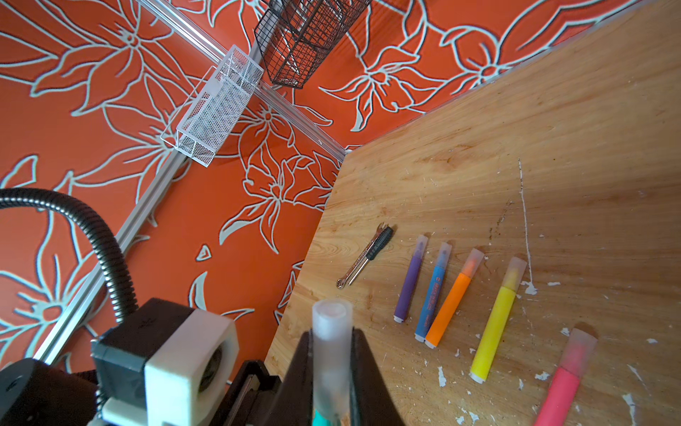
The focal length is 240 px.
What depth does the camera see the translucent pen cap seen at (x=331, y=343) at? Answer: About 8 centimetres
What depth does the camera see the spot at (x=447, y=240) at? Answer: About 37 centimetres
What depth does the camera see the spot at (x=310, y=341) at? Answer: About 8 centimetres
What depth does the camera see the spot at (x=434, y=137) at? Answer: About 51 centimetres
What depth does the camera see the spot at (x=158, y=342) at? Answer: About 10 centimetres
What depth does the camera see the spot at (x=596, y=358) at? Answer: About 20 centimetres
